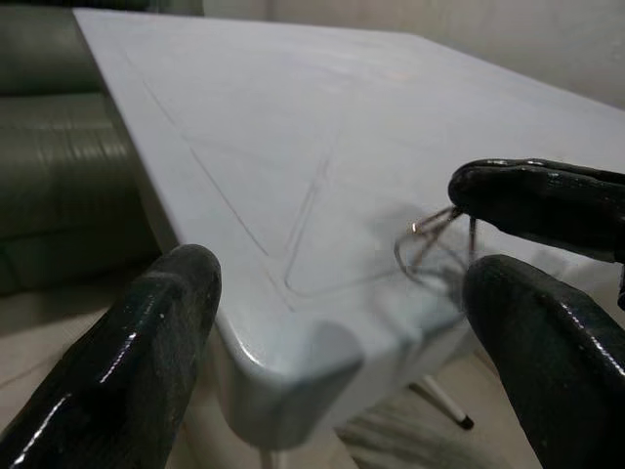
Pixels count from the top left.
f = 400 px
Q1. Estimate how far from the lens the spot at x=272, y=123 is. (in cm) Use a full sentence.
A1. The spot at x=272, y=123 is at a depth of 34.3 centimetres.

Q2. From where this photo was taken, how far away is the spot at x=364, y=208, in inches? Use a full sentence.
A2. In this image, the depth of the spot at x=364, y=208 is roughly 9.4 inches.

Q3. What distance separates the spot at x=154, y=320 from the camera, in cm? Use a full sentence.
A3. The spot at x=154, y=320 is at a depth of 6.7 centimetres.

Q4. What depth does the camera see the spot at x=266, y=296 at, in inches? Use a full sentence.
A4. The spot at x=266, y=296 is at a depth of 6.6 inches.

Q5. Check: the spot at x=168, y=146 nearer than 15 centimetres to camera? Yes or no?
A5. No

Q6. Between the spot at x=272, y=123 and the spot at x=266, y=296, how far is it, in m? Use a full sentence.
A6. Taking depth into account, the spot at x=266, y=296 and the spot at x=272, y=123 are 0.214 metres apart.

